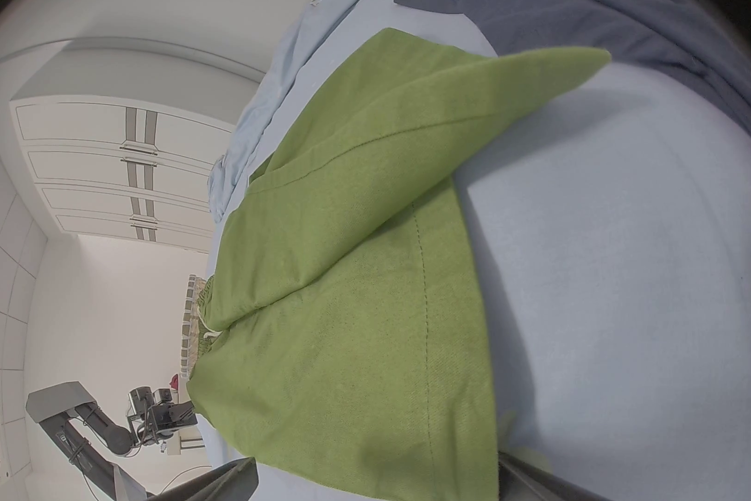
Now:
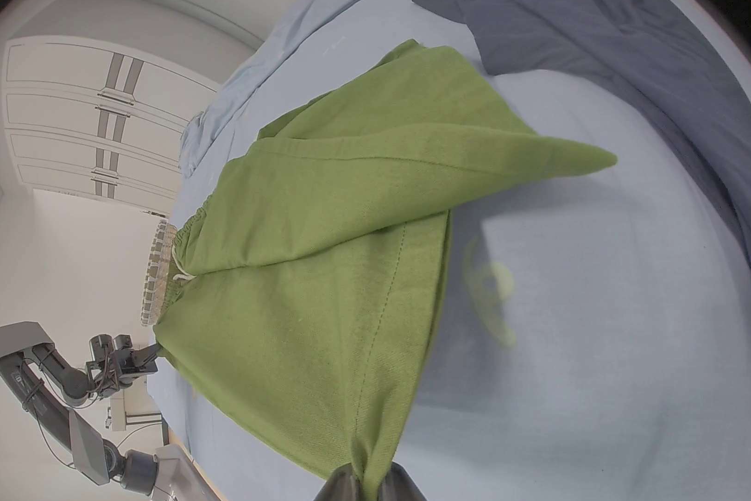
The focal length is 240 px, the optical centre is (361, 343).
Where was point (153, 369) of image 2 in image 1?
[192, 422]
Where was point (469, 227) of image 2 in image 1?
[505, 388]
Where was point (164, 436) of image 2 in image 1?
hidden
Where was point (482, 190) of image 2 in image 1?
moved
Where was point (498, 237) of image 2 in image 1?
[552, 418]
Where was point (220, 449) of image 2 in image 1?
out of view
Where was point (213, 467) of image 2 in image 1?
out of view
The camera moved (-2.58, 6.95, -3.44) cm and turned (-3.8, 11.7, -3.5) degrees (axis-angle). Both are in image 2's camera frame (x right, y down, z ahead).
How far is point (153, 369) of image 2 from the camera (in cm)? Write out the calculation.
Same point in image 1: (192, 422)
Lens distortion: too large to triangulate
Depth by eye ≈ 41.1 cm
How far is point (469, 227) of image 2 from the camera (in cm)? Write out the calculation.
Same point in image 1: (505, 388)
Lens distortion: too large to triangulate
Depth by eye ≈ 10.8 cm
